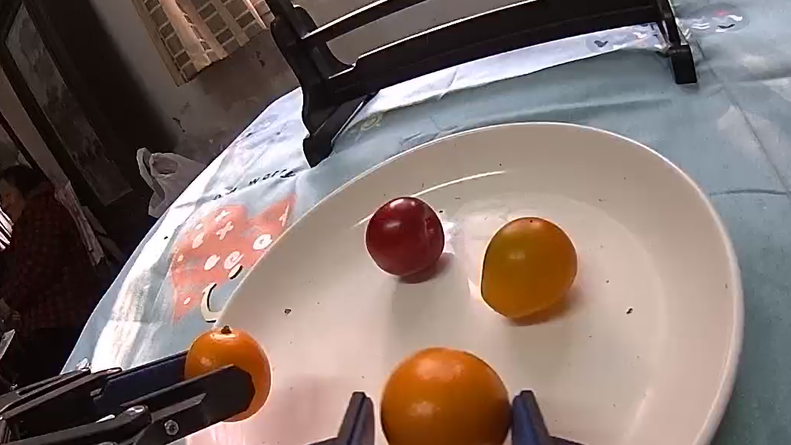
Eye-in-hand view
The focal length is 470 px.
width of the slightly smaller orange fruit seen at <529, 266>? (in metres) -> Roughly 0.038 metres.
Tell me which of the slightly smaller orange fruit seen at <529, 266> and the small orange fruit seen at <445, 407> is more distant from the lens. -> The slightly smaller orange fruit.
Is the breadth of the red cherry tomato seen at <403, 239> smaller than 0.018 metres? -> No.
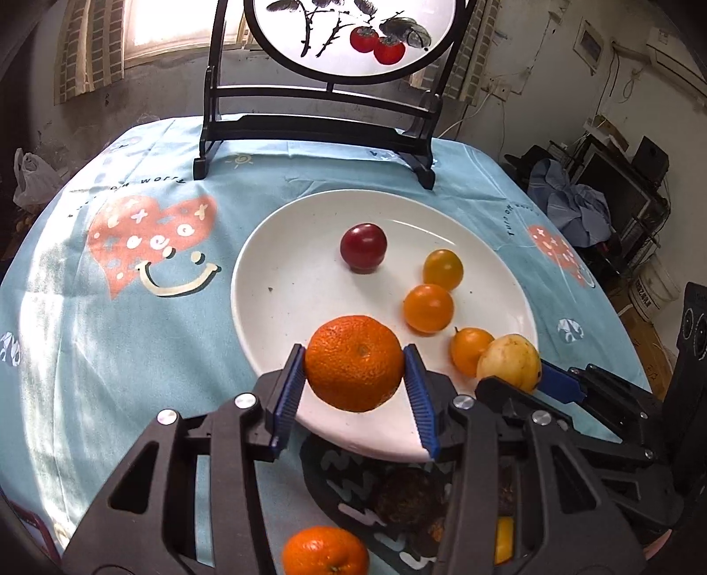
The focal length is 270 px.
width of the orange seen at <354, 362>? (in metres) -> Roughly 0.041 metres.
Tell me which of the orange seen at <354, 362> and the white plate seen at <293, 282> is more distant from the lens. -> The white plate.
